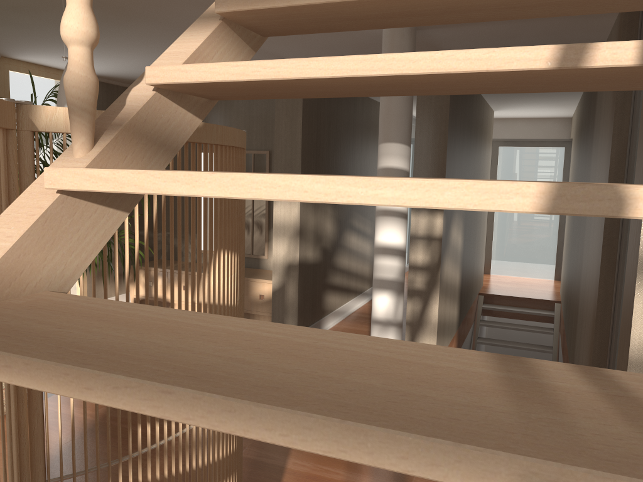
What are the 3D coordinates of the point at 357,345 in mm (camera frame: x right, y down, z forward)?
(37, 106, 566)

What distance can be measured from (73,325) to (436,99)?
3.93 m

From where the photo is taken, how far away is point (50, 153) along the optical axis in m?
1.10

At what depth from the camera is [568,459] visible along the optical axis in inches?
13.7

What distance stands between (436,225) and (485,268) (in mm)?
4802

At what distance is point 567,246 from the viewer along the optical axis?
635 cm

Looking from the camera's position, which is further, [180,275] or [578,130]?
[578,130]

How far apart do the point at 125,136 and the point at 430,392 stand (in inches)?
26.3

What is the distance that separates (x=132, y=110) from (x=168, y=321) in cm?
44

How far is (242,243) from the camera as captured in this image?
1.71m

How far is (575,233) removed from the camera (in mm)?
5160

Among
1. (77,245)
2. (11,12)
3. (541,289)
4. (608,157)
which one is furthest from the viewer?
(541,289)

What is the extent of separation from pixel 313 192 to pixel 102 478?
2678 millimetres

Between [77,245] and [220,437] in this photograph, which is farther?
[220,437]

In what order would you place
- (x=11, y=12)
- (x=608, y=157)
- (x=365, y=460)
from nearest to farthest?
(x=365, y=460)
(x=608, y=157)
(x=11, y=12)

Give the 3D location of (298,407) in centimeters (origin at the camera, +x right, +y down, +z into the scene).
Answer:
(-2, 12, 41)

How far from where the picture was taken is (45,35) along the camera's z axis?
150 inches

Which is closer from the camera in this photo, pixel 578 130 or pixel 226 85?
pixel 226 85

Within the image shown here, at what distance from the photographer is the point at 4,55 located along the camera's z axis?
4563mm

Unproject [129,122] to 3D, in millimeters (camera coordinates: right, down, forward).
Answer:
(-311, -193, 902)

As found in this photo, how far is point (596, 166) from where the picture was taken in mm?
3568

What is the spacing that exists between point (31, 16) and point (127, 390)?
11.8ft

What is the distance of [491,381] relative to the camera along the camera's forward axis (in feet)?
1.56
